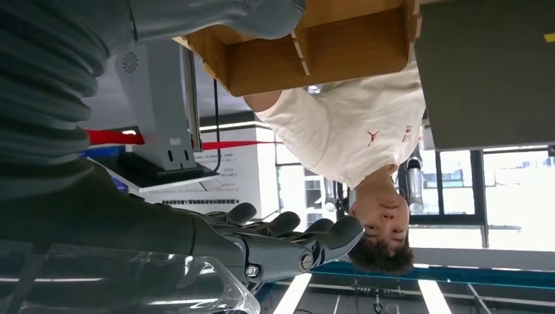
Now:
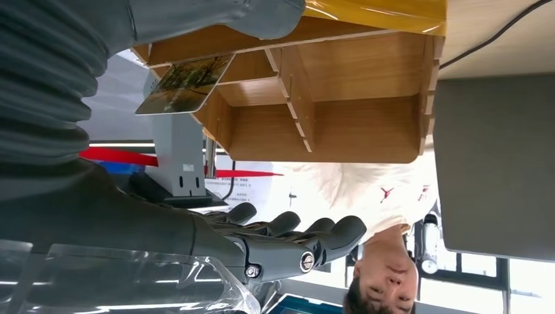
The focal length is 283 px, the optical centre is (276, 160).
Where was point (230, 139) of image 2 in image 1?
[228, 77]
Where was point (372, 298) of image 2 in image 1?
[369, 235]
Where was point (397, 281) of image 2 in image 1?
[390, 216]
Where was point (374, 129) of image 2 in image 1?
[365, 45]
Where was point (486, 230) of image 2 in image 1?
[470, 129]
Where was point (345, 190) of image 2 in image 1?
[334, 137]
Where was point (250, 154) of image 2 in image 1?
[249, 88]
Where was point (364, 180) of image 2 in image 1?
[351, 125]
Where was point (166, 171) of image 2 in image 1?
[154, 148]
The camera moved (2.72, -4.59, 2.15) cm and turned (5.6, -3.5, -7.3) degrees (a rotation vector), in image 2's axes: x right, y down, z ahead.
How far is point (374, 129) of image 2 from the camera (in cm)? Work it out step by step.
Same point in image 1: (365, 45)
Lens distortion: small
Without the rotation = (365, 45) rotated by (-5.6, 3.5, 7.3) degrees = (393, 87)
Disparity in y = 87 − 129 = -42 px
Pixels from centre = 87 − 160 = -73 px
Depth = (focal length × move down − pixels from centre × move ahead) / disparity = (283 × (-4.59) − (-73) × 2.15) / (-42) = (-1298.97 − (-156.95)) / (-42) = -1142.02 / (-42) = 27.2 cm
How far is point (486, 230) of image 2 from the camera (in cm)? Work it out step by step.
Same point in image 1: (470, 129)
Lens distortion: small
Without the rotation = (470, 129) rotated by (-5.6, 3.5, 7.3) degrees = (497, 183)
Disparity in y = 183 − 230 = -47 px
Pixels from centre = 183 − 160 = 23 px
Depth = (focal length × move down − pixels from centre × move ahead) / disparity = (283 × (-4.59) − 23 × 2.15) / (-47) = (-1298.97 − 49.45) / (-47) = -1348.42 / (-47) = 28.7 cm
